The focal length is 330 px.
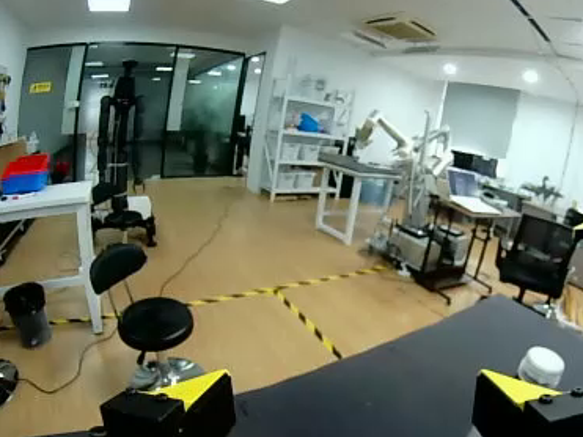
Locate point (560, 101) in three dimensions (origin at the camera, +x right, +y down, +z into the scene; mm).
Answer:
(3187, -1557, 2918)

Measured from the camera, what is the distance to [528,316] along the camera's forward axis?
2.138ft

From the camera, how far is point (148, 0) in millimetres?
2619

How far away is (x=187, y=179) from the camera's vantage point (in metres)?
4.32

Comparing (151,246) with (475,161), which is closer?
(151,246)

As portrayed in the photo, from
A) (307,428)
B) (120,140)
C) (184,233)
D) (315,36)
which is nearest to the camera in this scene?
(307,428)

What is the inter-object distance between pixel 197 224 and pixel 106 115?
1.25 meters

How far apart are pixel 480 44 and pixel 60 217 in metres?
4.61

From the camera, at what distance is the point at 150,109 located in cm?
376.8

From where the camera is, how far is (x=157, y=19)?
10.360ft

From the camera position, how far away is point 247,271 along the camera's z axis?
222.0 cm

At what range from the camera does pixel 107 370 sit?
46.44 inches

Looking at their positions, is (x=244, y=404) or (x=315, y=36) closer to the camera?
(x=244, y=404)

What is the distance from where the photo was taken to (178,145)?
4116 millimetres

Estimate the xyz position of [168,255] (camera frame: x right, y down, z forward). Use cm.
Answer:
(-89.0, 24.9, 228.4)

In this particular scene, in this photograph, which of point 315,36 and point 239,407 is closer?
point 239,407

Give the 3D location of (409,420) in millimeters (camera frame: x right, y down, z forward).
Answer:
(151, 272, 368)

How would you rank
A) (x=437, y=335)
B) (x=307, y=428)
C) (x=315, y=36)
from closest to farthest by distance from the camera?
(x=307, y=428) < (x=437, y=335) < (x=315, y=36)

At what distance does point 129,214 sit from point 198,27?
2660mm

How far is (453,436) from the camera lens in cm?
33.4

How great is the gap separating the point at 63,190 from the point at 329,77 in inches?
129.97

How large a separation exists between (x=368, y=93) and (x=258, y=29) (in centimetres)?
164.5

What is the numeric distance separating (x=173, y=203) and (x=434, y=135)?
2.77 metres
